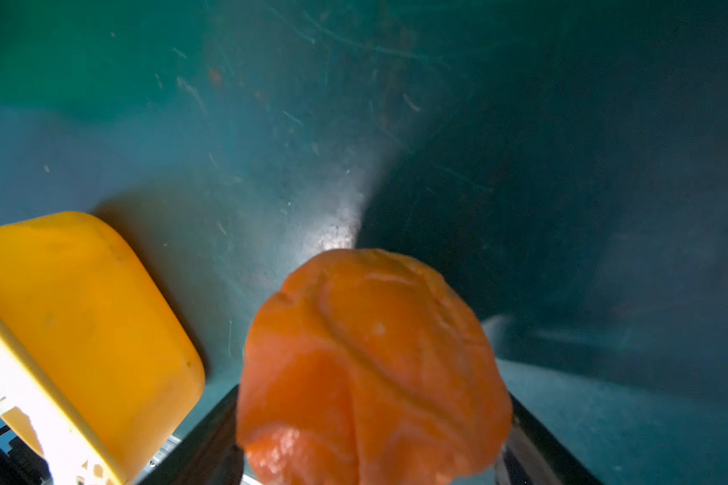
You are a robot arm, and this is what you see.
How big is the gap between the gripper tips and the orange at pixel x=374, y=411? (Unit: centimetres) Answer: Approximately 3.5 cm
